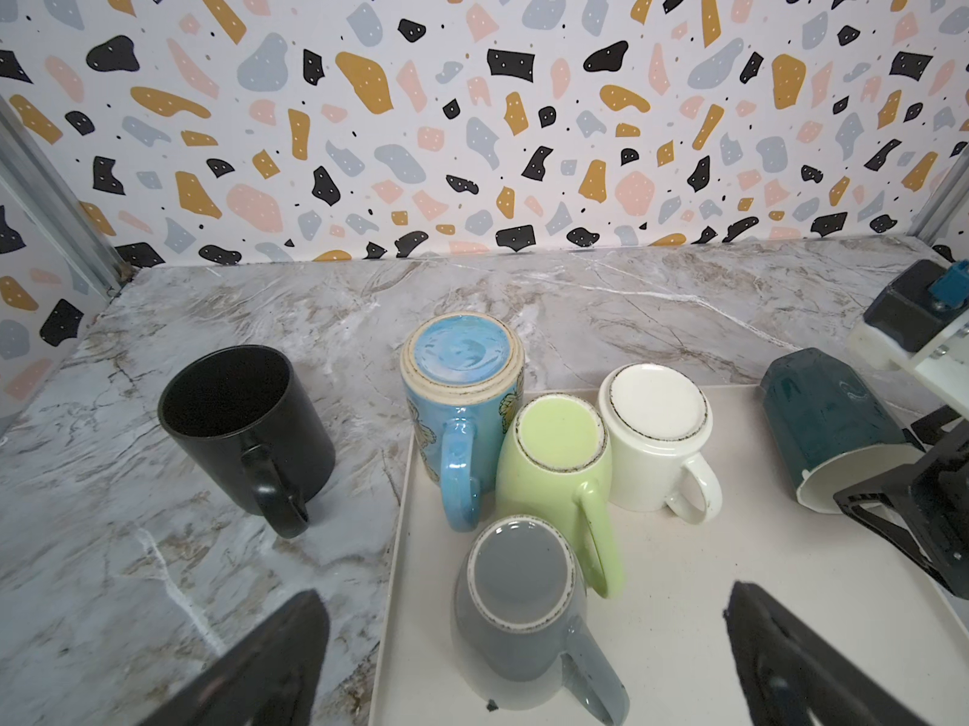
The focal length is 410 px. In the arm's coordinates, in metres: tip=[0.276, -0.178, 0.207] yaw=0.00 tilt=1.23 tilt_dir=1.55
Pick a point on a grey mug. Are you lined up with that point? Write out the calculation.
Grey mug: pixel (515, 602)
Going straight down, the gripper lands at: (511, 720)
Error right in the picture: about -0.002 m
Error up in the picture: about 0.030 m
Picture right, in the arm's axes = (cos(yaw), sin(yaw)) = (cos(0.00), sin(0.00)) = (1.000, 0.000)
Picture up, in the arm's axes = (-sin(yaw), cos(yaw)) = (0.000, 1.000)
Move = error right * picture right + error up * picture up = -0.002 * (1.000, 0.000) + 0.030 * (0.000, 1.000) = (-0.002, 0.030) m
Target = tip + move = (0.276, -0.178) + (-0.002, 0.030) = (0.274, -0.148) m
Length of the move = sqrt((-0.002)^2 + 0.030^2) = 0.030 m
Lined up (within 0.02 m)? 0.030 >= 0.02, so no
